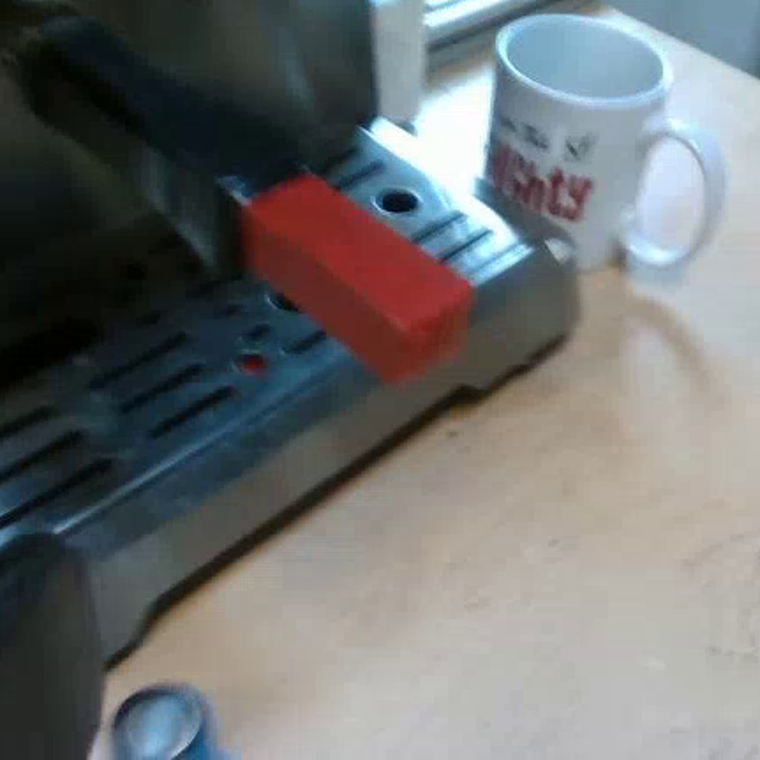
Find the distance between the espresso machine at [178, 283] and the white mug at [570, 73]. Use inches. About 9.3 inches, straight-line.
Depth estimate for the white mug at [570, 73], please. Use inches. The camera is 21.0 inches from the white mug at [570, 73].
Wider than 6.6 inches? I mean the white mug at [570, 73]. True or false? False.
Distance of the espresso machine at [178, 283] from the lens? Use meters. Somewhere near 0.405 meters.
